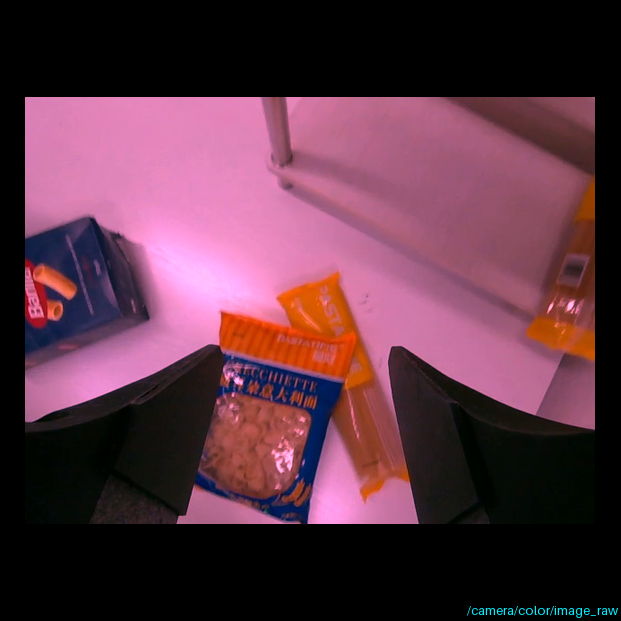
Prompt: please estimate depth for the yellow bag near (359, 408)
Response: Somewhere near 18.1 inches.

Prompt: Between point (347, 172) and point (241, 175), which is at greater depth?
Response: That would be point (241, 175).

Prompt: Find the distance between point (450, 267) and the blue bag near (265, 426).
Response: Best guess: 12.2 inches.

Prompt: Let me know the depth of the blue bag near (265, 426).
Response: Depth: 17.4 inches.

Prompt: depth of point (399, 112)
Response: Maybe 17.8 inches.

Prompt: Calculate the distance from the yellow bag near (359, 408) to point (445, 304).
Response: Somewhere around 7.7 inches.

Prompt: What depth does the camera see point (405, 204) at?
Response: Approximately 17.5 inches.

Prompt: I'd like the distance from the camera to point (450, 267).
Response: 17.5 inches from the camera.

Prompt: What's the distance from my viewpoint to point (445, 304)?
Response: Close to 19.8 inches.

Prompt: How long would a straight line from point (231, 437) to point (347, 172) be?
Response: 14.4 inches or so.

